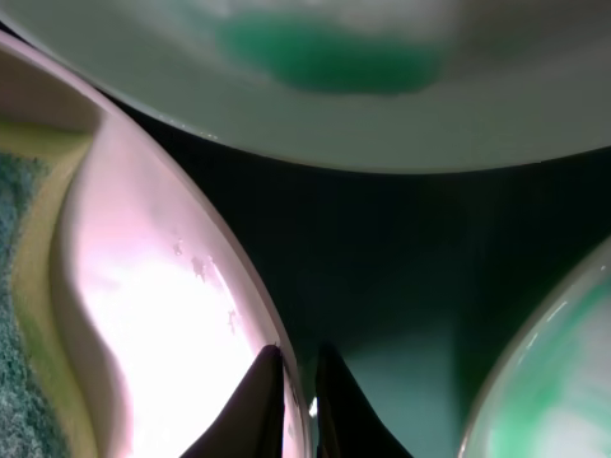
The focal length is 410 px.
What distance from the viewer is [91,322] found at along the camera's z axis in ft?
0.32

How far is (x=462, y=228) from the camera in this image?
0.292ft

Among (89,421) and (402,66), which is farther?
(89,421)

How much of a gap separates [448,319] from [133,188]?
0.250ft

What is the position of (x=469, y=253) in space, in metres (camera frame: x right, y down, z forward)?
(0.035, 0.005, 0.090)

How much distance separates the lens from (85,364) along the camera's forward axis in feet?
0.33

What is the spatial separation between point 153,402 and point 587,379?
0.334 ft

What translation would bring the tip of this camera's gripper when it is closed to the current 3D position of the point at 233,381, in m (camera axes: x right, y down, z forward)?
(-0.014, 0.003, 0.005)

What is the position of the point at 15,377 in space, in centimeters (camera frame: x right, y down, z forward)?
(-6.6, 3.4, 9.2)

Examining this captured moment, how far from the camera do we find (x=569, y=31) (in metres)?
0.07

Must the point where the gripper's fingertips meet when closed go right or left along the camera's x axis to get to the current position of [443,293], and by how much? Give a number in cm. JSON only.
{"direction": "right", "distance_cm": 3.4}

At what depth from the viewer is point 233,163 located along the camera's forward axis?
0.289 feet

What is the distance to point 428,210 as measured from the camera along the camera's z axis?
89mm

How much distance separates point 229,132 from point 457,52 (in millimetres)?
44

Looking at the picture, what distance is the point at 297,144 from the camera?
0.251 ft

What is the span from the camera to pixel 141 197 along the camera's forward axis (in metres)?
0.09

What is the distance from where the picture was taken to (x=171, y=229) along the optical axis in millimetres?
90

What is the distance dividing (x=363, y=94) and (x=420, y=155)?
1.6 cm

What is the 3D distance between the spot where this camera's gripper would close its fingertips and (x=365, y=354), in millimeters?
19

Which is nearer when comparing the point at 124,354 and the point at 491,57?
the point at 491,57

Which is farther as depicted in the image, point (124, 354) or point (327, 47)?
point (124, 354)

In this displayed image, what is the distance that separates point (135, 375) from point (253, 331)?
3.5 cm

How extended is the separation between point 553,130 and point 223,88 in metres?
0.06

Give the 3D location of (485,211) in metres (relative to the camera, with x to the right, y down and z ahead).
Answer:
(0.038, -0.004, 0.088)
